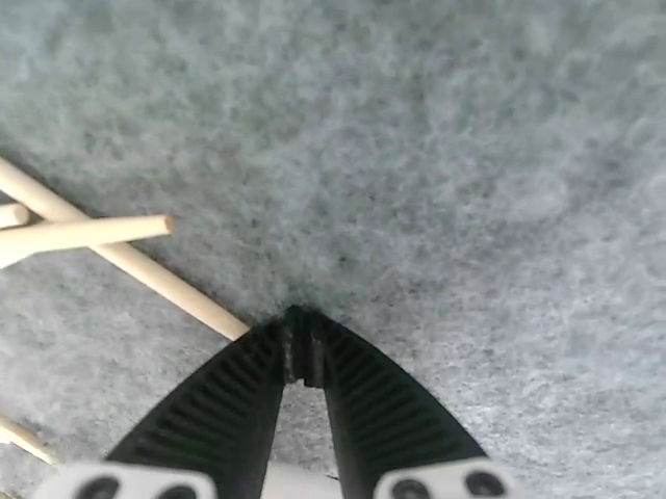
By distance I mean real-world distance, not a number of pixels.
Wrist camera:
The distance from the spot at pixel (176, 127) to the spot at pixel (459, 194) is 5.5cm.
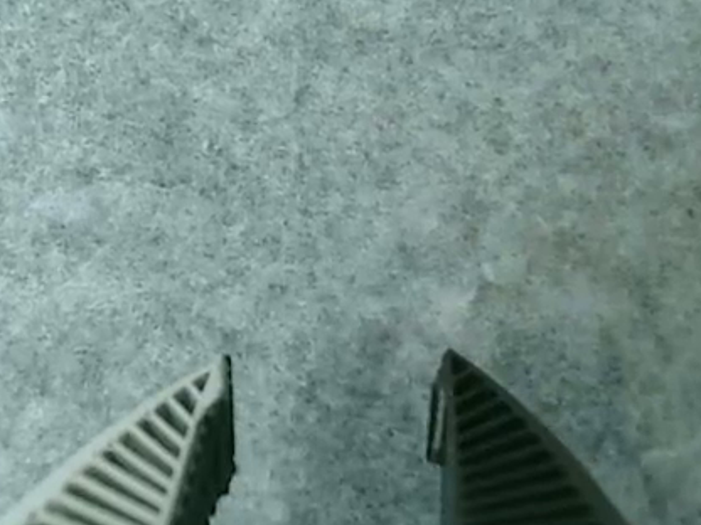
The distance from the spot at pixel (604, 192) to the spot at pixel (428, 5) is 6.0cm.
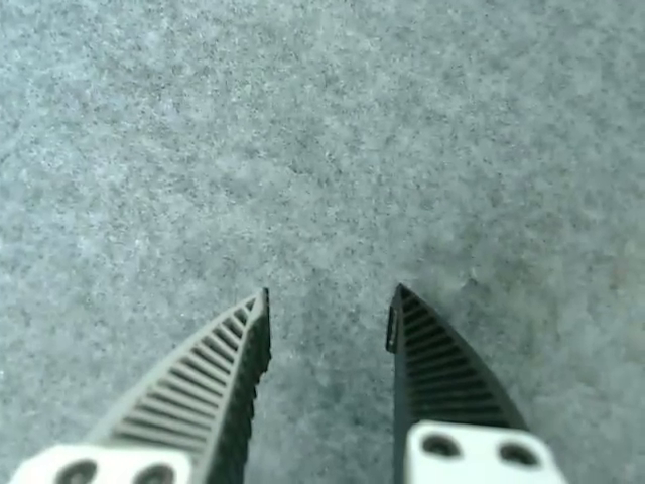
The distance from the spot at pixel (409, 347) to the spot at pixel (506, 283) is 7.9cm.
